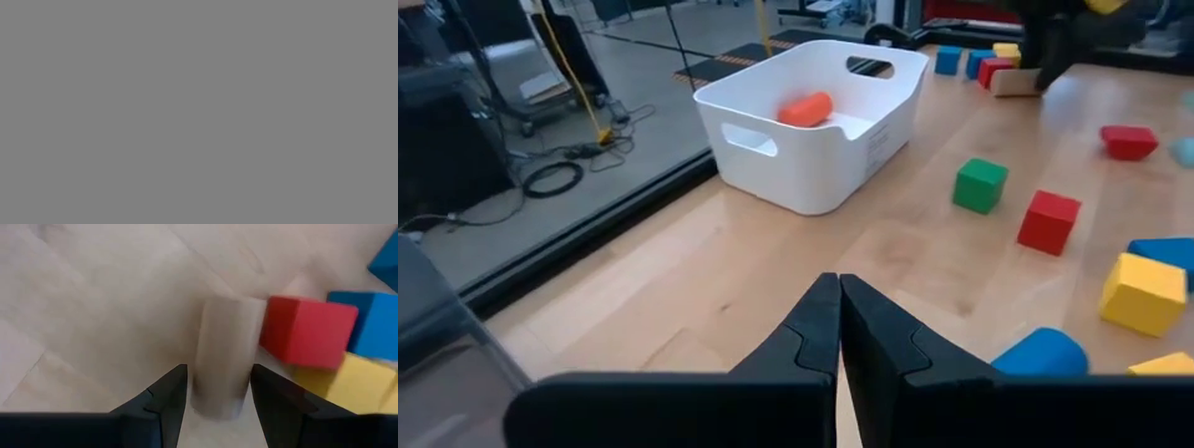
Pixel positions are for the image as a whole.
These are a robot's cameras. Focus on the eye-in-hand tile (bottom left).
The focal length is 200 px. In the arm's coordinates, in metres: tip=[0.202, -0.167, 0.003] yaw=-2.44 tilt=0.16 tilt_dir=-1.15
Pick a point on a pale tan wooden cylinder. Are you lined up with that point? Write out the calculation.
Pale tan wooden cylinder: pixel (225, 351)
Going straight down, the gripper lands at: (218, 371)
Error right in the picture ≈ 0.000 m
Error up in the picture ≈ 0.016 m
Picture right, in the arm's axes = (cos(yaw), sin(yaw)) = (cos(-2.44), sin(-2.44)) = (-0.764, -0.645)
Picture up, in the arm's axes = (-sin(yaw), cos(yaw)) = (0.645, -0.764)
Move = error right × picture right + error up × picture up = 0.000 × (-0.764, -0.645) + 0.016 × (0.645, -0.764) = (0.010, -0.012) m
Goal = tip + move = (0.202, -0.167) + (0.010, -0.012) = (0.212, -0.179) m
Length of the move = √(0.010² + (-0.012)²) = 0.016 m
Lined up (within 0.02 m)? 0.016 < 0.02, so yes
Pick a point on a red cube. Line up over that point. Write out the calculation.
Red cube: pixel (308, 331)
Going straight down, the gripper lands at: (218, 371)
Error right in the picture ≈ 0.037 m
Error up in the picture ≈ 0.025 m
Picture right, in the arm's axes = (cos(yaw), sin(yaw)) = (cos(-2.44), sin(-2.44)) = (-0.764, -0.645)
Picture up, in the arm's axes = (-sin(yaw), cos(yaw)) = (0.645, -0.764)
Move = error right × picture right + error up × picture up = 0.037 × (-0.764, -0.645) + 0.025 × (0.645, -0.764) = (-0.012, -0.043) m
Goal = tip + move = (0.202, -0.167) + (-0.012, -0.043) = (0.190, -0.210) m
Length of the move = √((-0.012)² + (-0.043)²) = 0.045 m
Lined up before the move (within 0.02 m)? 0.045 ≥ 0.02, so no
